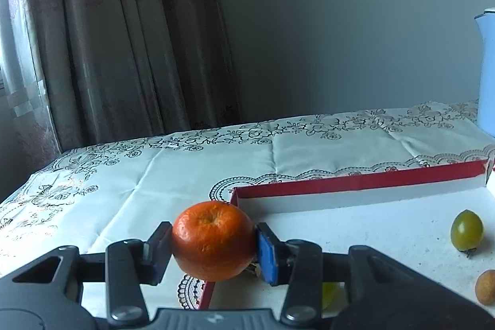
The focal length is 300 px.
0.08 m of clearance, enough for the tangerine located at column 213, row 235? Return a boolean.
true
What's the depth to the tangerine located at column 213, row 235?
Its depth is about 12.7 cm.
